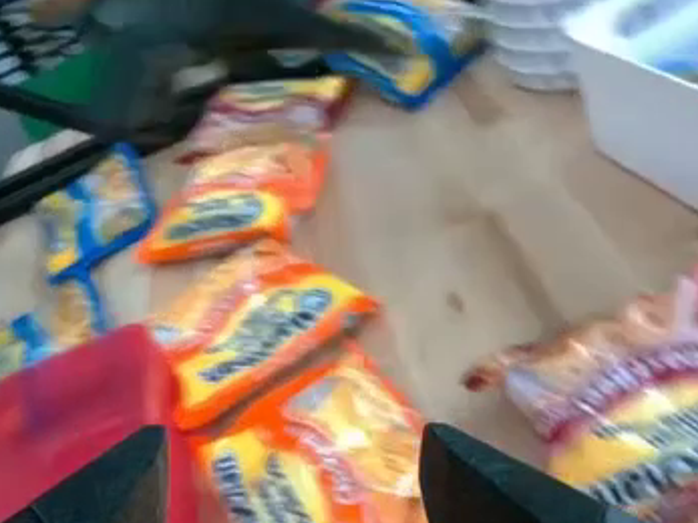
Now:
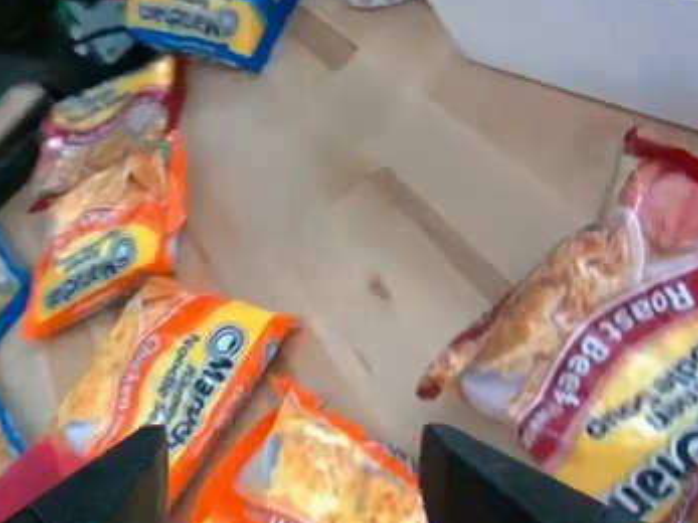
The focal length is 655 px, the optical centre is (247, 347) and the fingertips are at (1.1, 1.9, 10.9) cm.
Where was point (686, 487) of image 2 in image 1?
[663, 499]
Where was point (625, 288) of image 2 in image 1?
[665, 338]
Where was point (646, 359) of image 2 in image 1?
[662, 397]
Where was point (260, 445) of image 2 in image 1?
[315, 382]
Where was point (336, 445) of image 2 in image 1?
[379, 401]
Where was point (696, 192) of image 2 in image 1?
out of view
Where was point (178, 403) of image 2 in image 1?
[257, 336]
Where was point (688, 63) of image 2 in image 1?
out of view
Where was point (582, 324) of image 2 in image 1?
[618, 357]
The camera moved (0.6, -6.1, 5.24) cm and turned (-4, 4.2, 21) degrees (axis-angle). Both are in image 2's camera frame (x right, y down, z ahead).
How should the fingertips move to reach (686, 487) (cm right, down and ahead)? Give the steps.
In image 1: (663, 499)
Lens distortion: small
Corrected for the turn = (663, 499) rotated by (4, -4.2, -21) degrees = (614, 305)
Shift in y = 305 - 487 = -182 px
Pixels from centre = 305 - 347 = -42 px
Depth = (focal length * move down - pixels from centre * move ahead) / shift = (655 * (-6.1) - (-42) * 5.24) / (-182) = (-3995.5 - (-220.08)) / (-182) = -3775.42 / (-182) = 20.7 cm
Right of the camera ~ 14.1 cm
Down from the camera ~ 4.5 cm
Offset = (right, down, depth) - fingertips = (14.1, 4.5, 20.7) - (1.1, 1.9, 10.9) = (13.0, 2.6, 9.8) cm
Between the fingers? no
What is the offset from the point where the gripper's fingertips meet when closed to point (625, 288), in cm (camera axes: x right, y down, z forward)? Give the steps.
In image 1: (665, 338)
Lens distortion: small
Corrected for the turn = (665, 338) rotated by (4, -4.2, -21) degrees = (568, 158)
Shift in y = 158 - 288 = -130 px
Pixels from centre = 158 - 347 = -189 px
Depth = (focal length * move down - pixels from centre * move ahead) / shift = (655 * (-6.1) - (-189) * 5.24) / (-130) = (-3995.5 - (-990.36)) / (-130) = -3005.14 / (-130) = 23.1 cm
Right of the camera = (x - centre x) * depth / focal length = (625 - 247) * 23.1 / 655 = 13.3 cm
Down from the camera = (y - centre y) * depth / focal length = (288 - 347) * 23.1 / 655 = -2.1 cm
Offset = (right, down, depth) - fingertips = (13.3, -2.1, 23.1) - (1.1, 1.9, 10.9) = (12.2, -4.0, 12.2) cm
Between the fingers? no
